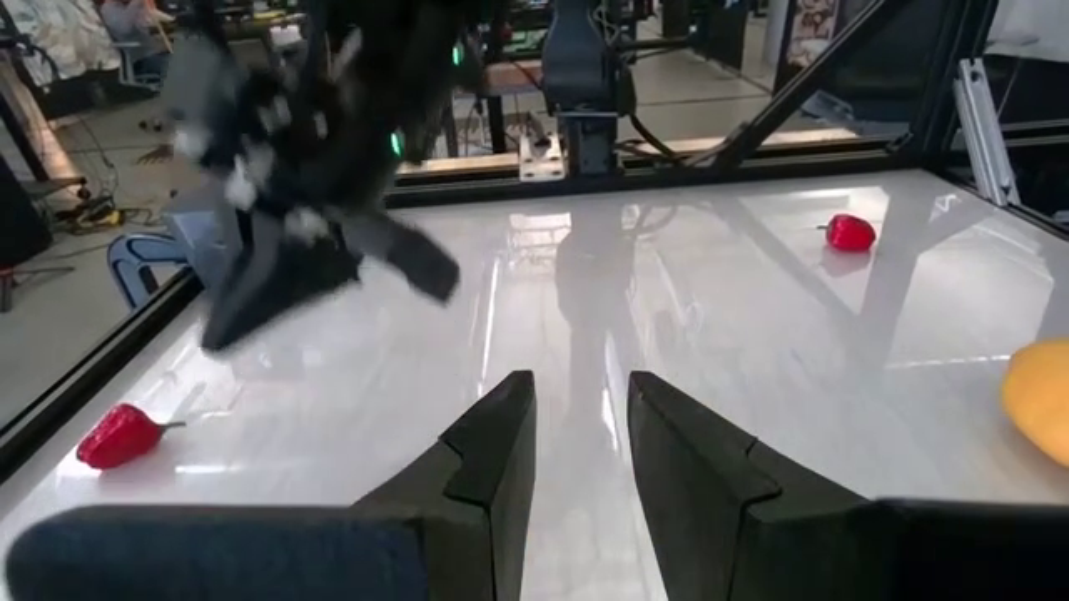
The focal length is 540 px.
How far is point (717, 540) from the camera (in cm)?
6.6
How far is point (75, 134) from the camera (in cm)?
372.9
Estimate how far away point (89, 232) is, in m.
2.974
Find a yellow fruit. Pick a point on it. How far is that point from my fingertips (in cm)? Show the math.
Where the fingertips would meet: pixel (588, 399), depth ≈ 11.0 cm
Yellow fruit: pixel (1038, 376), depth ≈ 24.1 cm
Ahead = object depth - fingertip depth = 24.1 - 11.0 = 13.1 cm
Right of the fingertips ≈ 21.5 cm
Down from the fingertips ≈ 1.3 cm
Straight-line distance = √(ahead² + right² + down²) = √(13.1² + 21.5² + 1.3²) = 25.2 cm
